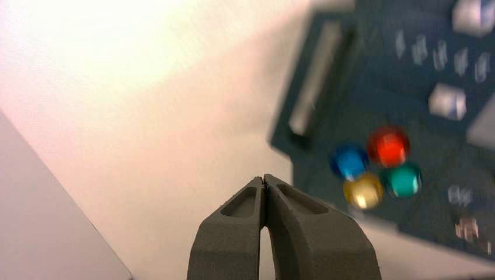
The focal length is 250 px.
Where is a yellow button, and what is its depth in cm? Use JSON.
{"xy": [363, 191], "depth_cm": 22.8}
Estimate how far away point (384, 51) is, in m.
0.182
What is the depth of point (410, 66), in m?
0.183
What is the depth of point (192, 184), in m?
0.378
